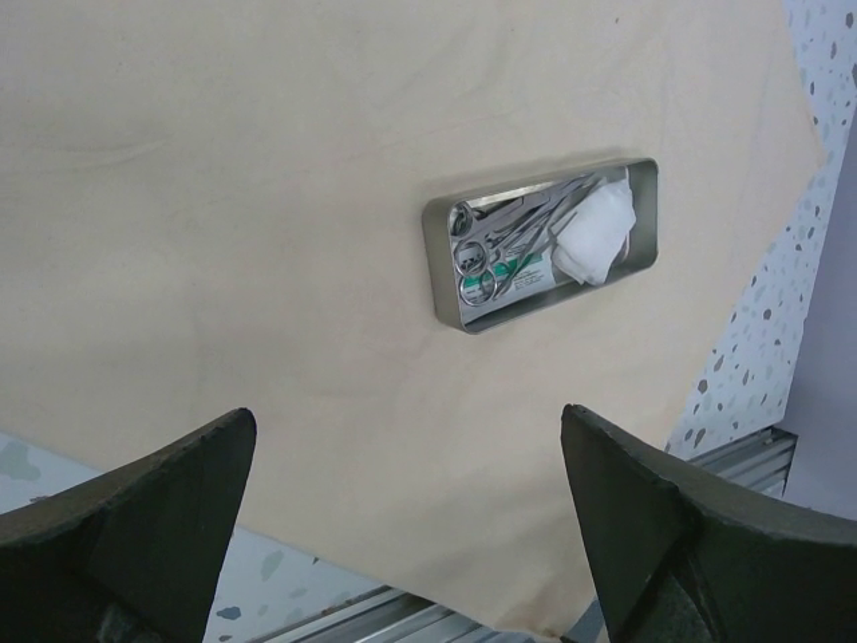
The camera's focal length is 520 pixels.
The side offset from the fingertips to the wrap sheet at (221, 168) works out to 9.9 cm left.
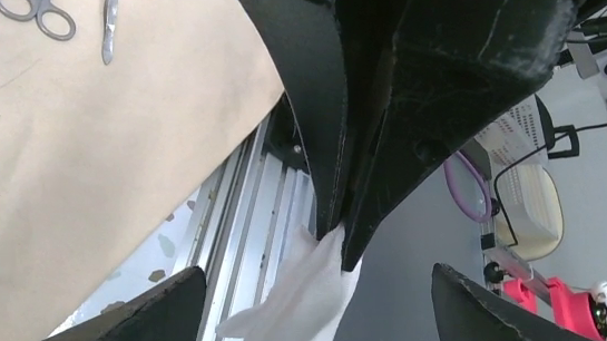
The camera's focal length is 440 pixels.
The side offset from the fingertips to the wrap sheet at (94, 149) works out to 17.8 cm left.
